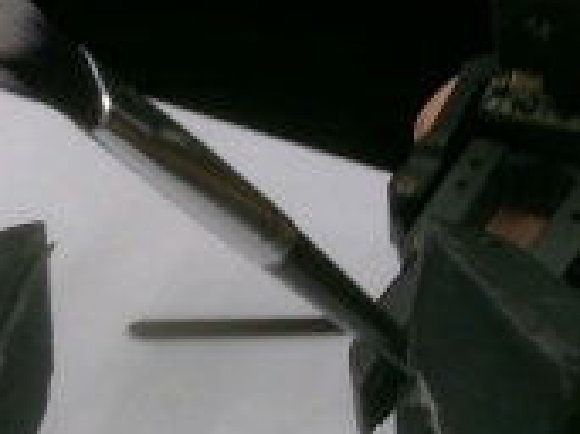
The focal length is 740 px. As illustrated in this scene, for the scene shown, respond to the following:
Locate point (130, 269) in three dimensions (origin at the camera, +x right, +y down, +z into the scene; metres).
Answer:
(-0.080, 0.026, 0.360)

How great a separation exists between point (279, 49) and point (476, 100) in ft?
2.598

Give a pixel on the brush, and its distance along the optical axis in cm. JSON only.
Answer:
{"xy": [191, 181], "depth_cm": 8.1}

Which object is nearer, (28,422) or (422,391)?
(28,422)

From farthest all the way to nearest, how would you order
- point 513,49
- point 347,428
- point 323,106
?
point 323,106, point 347,428, point 513,49

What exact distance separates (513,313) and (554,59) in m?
0.146

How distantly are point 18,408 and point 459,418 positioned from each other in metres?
0.053

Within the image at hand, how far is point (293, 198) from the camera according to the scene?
45.6cm

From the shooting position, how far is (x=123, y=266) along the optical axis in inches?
14.26

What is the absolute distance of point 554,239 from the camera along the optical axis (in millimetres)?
191

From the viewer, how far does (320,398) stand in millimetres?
317

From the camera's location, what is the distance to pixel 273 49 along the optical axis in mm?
1003

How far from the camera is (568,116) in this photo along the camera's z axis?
0.211 m

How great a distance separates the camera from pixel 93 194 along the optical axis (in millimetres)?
410

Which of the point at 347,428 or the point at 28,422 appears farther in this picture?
the point at 347,428

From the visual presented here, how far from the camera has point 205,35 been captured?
103.4cm

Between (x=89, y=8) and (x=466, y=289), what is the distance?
43.47 inches

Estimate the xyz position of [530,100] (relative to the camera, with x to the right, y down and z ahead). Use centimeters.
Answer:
(6.5, -3.2, 21.7)
